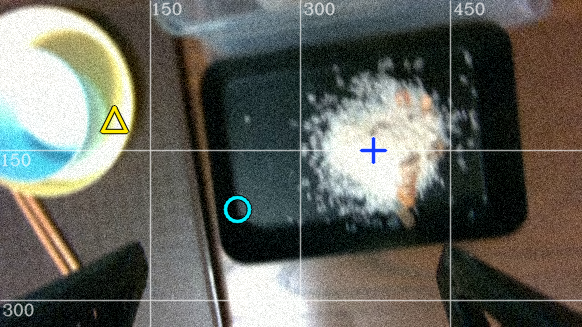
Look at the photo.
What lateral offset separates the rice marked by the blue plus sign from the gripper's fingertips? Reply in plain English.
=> Roughly 8.3 cm to the right for the rice marked by the blue plus sign.
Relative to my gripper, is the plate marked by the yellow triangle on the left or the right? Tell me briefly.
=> Left, that's it.
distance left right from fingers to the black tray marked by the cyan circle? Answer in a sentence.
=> It comes to 5.3 cm to the left.
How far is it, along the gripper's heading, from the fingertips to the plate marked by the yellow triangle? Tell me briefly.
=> Roughly 22.3 cm.
